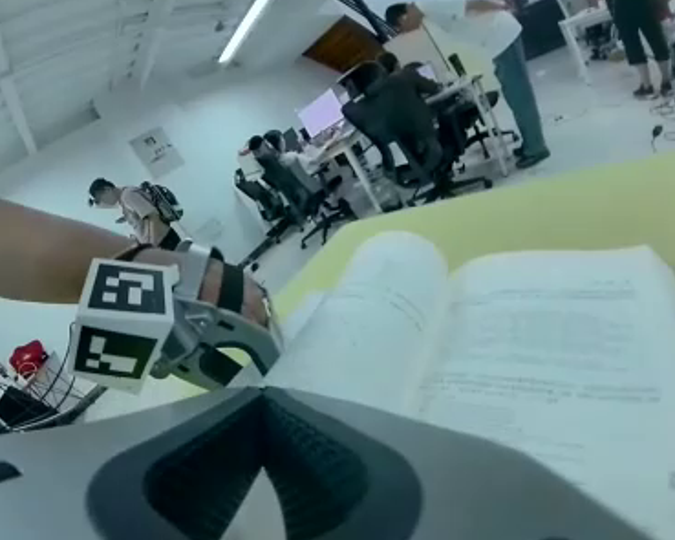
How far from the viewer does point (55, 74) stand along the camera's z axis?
1.354m

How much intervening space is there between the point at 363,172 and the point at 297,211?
0.724 metres

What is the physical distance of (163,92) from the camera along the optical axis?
2795mm

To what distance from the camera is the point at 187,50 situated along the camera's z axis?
271.9 centimetres

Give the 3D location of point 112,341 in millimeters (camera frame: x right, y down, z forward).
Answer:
(-143, 50, 138)

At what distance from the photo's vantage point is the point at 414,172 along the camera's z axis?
173.1cm

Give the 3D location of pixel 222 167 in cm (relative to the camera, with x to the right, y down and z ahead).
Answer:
(-152.5, -141.7, 337.9)

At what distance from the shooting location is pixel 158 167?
272.8cm

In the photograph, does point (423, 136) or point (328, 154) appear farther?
point (328, 154)

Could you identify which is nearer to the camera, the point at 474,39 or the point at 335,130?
the point at 474,39

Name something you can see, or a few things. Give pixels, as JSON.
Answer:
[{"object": "open book", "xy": [551, 346]}]

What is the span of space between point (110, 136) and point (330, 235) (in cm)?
292.6

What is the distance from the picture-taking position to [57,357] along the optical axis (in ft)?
6.278

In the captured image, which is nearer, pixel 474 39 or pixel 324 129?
pixel 474 39

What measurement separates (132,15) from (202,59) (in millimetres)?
1895

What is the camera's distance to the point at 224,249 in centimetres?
335.1

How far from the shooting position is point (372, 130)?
1.716 meters

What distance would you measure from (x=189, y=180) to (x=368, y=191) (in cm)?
221.7
